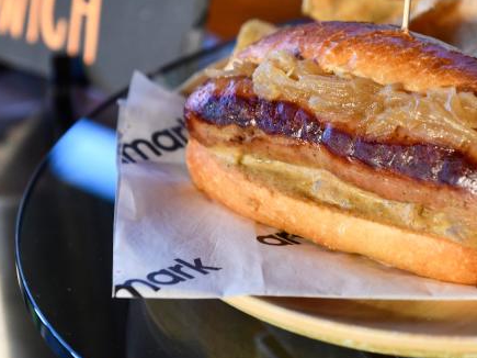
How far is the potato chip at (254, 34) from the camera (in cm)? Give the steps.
Endpoints: (232, 53), (276, 27)
Real size ≈ 2.2 cm
Size in the image = sqrt((276 - 232)^2 + (53 - 27)^2) = 51 px
Focal length ≈ 1650 px
Depth = focal length * real size / size in the image = 1650 * 2.2 / 51 = 71.2 cm
